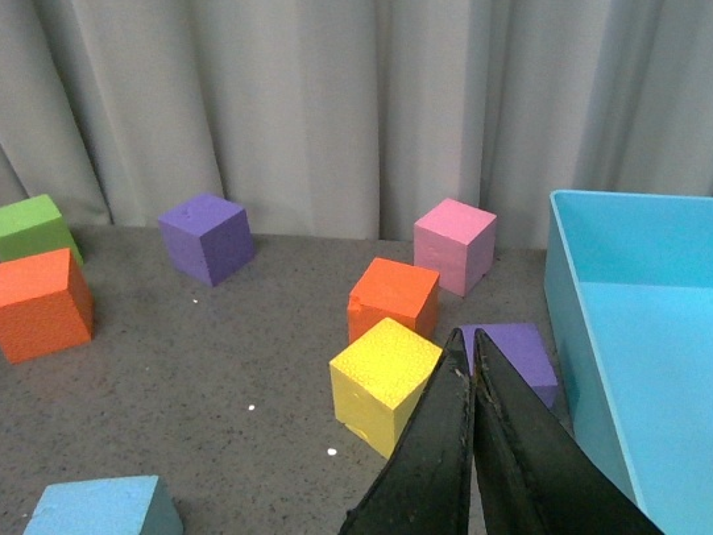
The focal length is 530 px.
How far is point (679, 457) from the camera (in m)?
0.36
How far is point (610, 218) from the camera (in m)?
0.49
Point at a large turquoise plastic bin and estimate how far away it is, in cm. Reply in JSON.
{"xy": [703, 339], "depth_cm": 45.7}
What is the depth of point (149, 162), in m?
0.54
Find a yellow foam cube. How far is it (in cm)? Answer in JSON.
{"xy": [385, 382], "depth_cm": 33.3}
